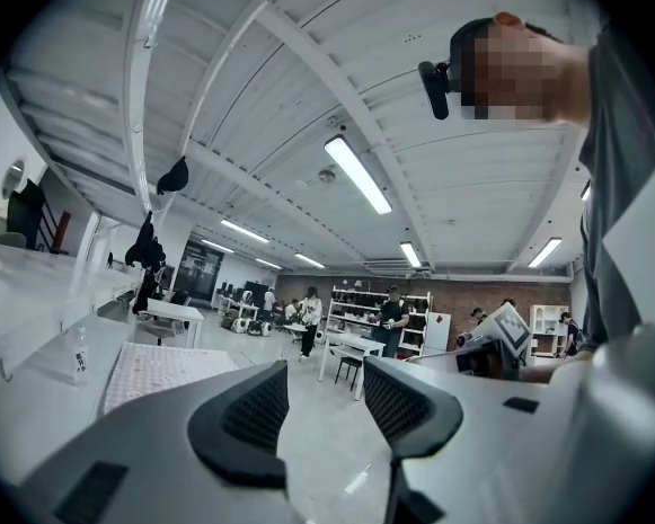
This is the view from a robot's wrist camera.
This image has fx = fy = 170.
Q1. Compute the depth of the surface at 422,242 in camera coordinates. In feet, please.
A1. 9.4

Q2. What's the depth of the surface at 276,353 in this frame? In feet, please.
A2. 10.1

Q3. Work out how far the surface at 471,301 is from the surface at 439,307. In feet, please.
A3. 2.7

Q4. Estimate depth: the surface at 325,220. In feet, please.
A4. 10.7

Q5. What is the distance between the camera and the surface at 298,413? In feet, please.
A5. 4.5

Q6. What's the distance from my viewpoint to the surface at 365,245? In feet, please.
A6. 12.9

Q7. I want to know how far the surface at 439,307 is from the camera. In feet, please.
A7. 12.3

